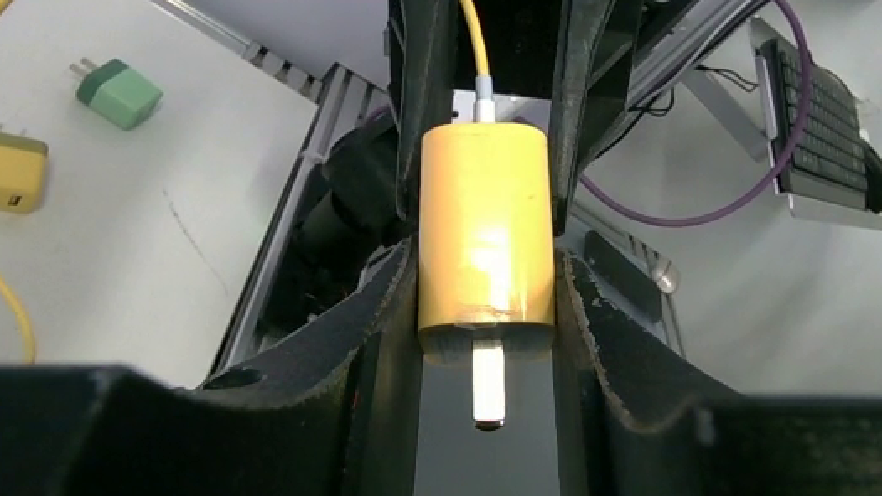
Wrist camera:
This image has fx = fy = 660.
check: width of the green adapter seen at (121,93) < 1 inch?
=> nope
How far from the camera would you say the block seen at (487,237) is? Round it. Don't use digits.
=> five inches
